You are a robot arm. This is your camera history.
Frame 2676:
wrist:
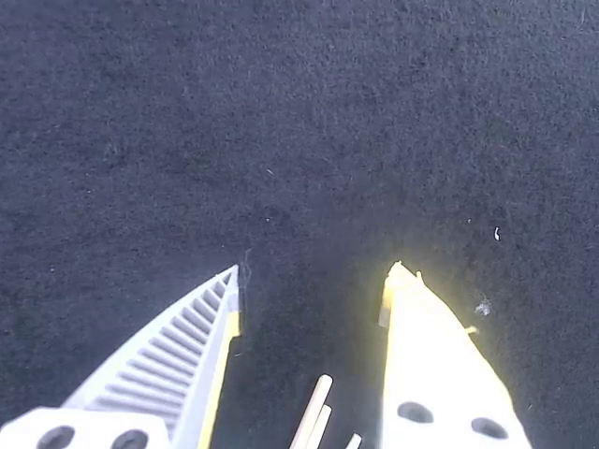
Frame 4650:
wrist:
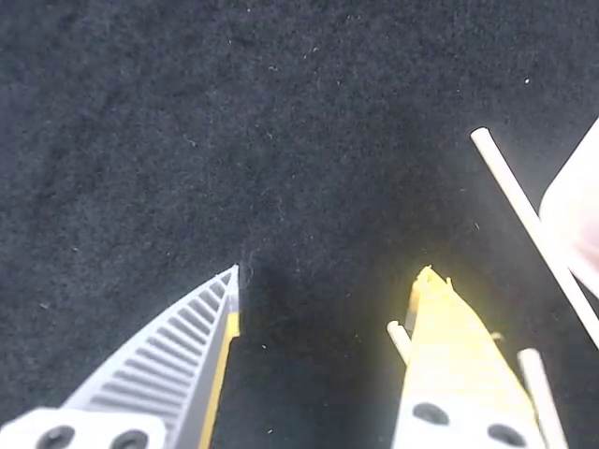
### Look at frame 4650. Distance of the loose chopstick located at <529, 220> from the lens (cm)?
around 17.0 centimeters

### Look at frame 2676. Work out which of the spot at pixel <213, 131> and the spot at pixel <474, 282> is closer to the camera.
the spot at pixel <213, 131>

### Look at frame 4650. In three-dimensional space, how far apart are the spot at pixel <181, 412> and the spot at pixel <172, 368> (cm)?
around 1.1 centimeters

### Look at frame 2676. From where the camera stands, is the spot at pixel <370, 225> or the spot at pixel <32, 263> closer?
the spot at pixel <32, 263>

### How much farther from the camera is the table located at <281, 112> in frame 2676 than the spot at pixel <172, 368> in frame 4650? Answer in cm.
8.1 centimeters

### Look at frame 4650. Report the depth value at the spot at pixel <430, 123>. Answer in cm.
around 16.2 centimeters

